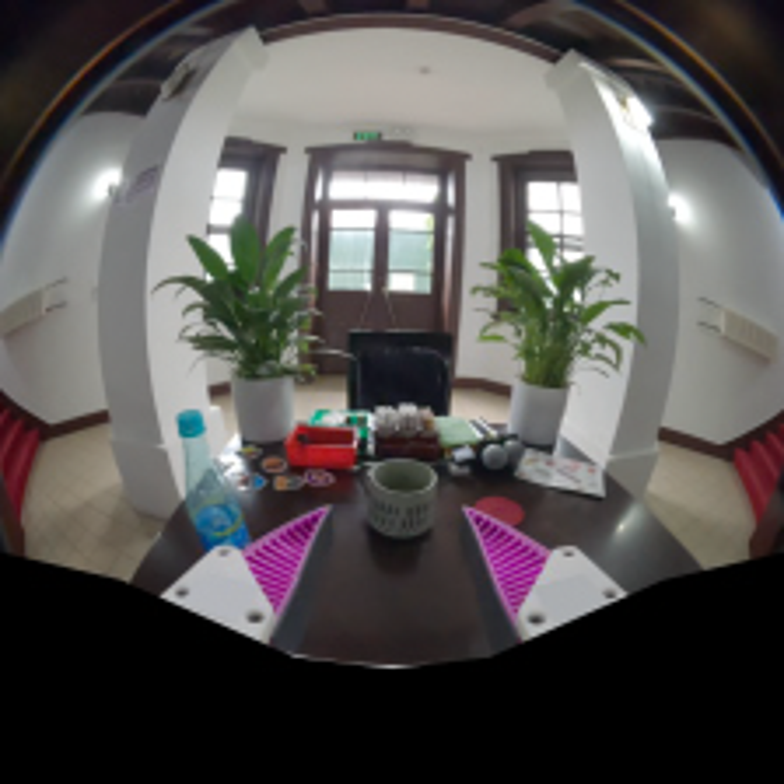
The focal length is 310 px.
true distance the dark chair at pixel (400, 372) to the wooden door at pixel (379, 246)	282.7 cm.
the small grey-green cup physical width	9.2 cm.
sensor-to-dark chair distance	113.4 cm.
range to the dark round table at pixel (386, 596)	31.7 cm.
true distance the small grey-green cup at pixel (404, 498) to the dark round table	13.4 cm.
